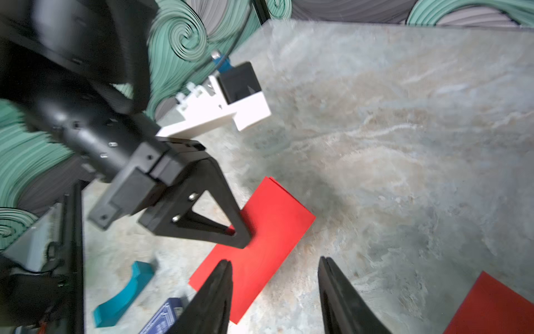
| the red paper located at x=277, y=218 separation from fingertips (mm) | 70 |
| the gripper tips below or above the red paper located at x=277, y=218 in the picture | below |
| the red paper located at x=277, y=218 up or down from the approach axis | down |
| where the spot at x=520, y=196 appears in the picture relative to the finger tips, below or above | above |
